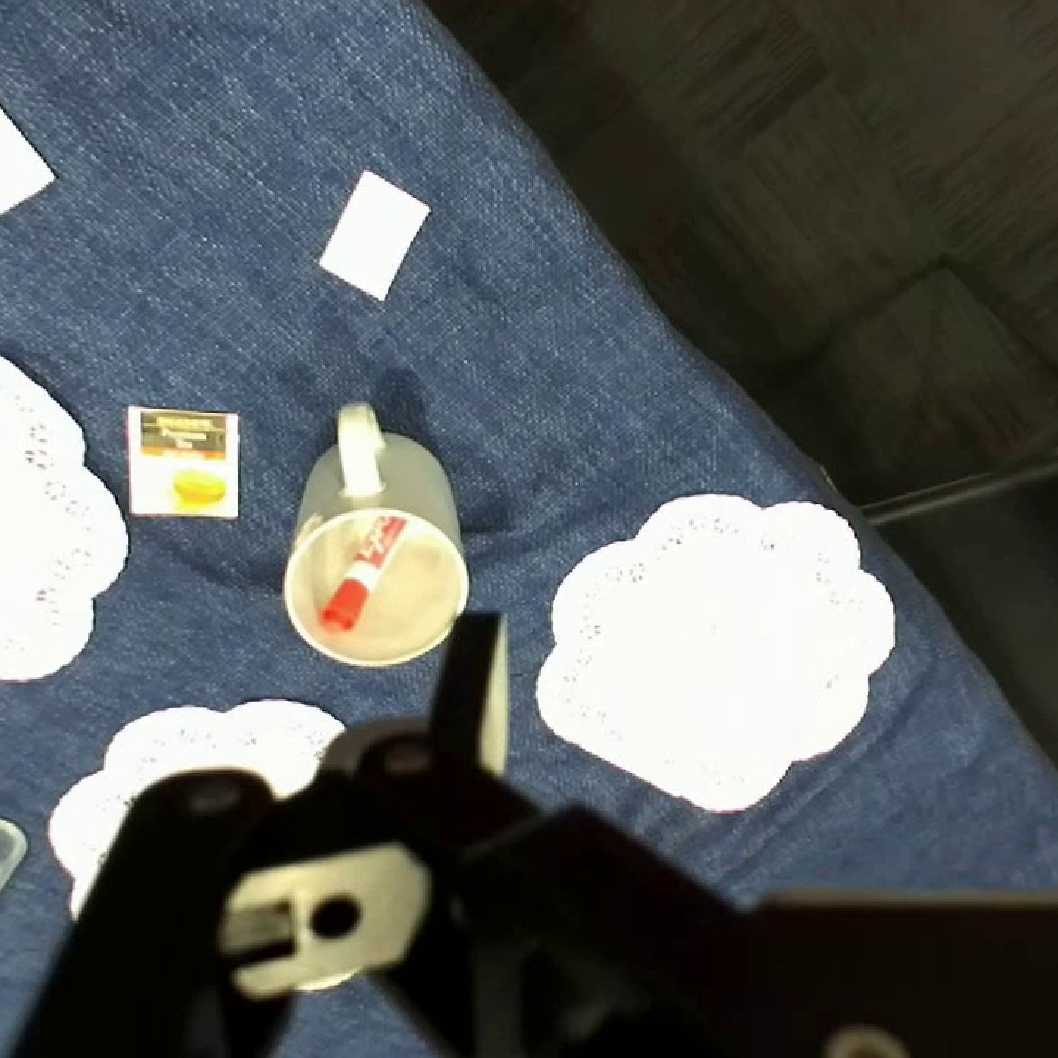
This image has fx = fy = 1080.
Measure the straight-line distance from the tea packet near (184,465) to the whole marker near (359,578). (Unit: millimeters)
Best guess: 153 mm.

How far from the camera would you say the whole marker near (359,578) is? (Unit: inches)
The camera is 21.1 in from the whole marker near (359,578).

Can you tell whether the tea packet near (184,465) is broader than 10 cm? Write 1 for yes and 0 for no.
0

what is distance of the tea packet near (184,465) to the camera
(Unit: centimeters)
Depth: 61.3 cm.

